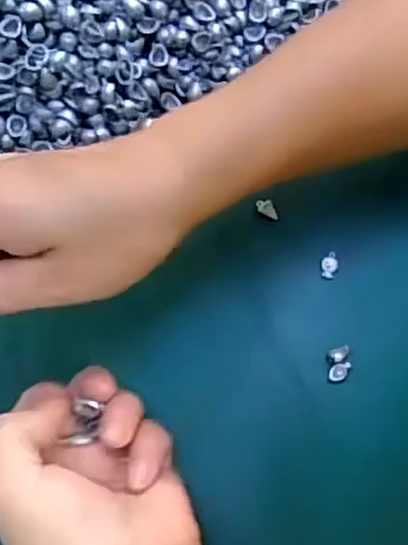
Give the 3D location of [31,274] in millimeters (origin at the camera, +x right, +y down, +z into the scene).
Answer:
(-65, 1, 265)

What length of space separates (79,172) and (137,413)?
0.345 ft

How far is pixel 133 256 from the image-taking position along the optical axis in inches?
10.61

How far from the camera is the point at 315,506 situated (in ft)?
1.070

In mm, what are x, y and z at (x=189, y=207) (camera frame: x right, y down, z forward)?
(-5, -26, 275)

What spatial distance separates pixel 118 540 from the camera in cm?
25.2

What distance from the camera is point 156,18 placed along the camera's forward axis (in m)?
0.375

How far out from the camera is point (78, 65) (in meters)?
0.367

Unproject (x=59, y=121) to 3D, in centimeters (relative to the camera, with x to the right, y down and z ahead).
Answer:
(-7.6, -8.0, 36.9)

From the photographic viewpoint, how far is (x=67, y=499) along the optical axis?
0.254 m

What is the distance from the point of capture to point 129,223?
267 mm

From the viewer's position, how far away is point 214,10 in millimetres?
382

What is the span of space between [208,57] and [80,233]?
172mm

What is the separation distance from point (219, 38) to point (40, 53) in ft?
0.323

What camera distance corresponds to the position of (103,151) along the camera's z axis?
279mm

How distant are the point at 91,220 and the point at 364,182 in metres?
0.168
